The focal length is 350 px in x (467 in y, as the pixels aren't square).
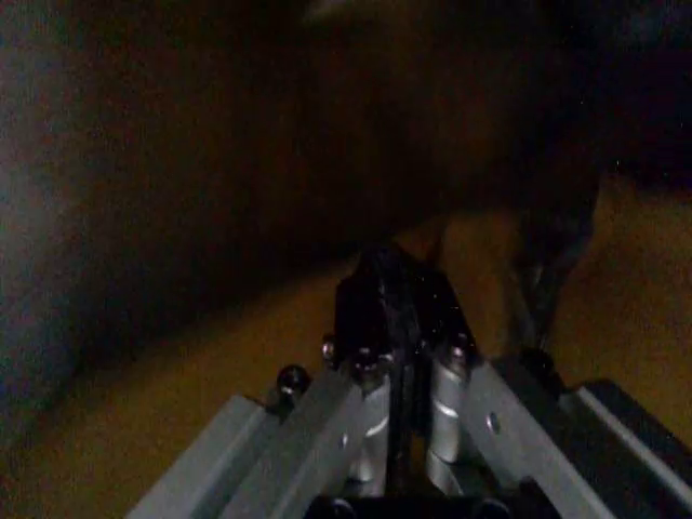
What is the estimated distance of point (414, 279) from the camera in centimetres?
11.5
